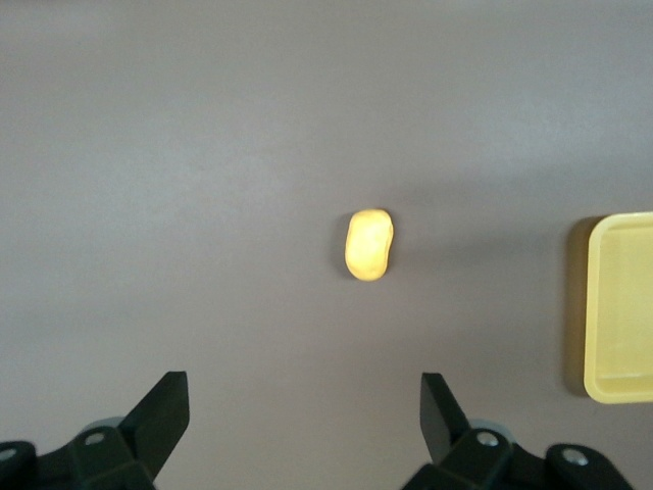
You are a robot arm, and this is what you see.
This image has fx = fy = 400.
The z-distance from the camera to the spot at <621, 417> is 56 centimetres.
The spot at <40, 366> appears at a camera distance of 58 centimetres.
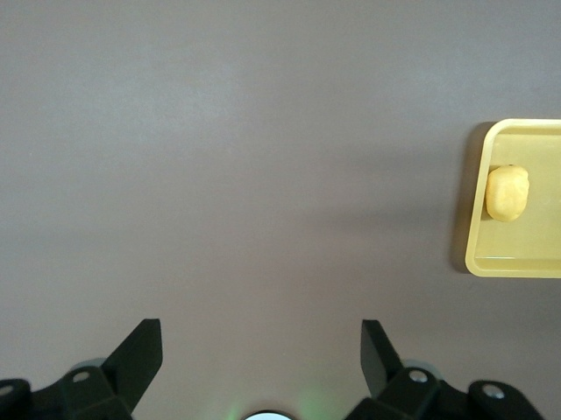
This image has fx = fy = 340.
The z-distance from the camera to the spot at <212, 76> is 53 centimetres.
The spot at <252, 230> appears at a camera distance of 59 centimetres.
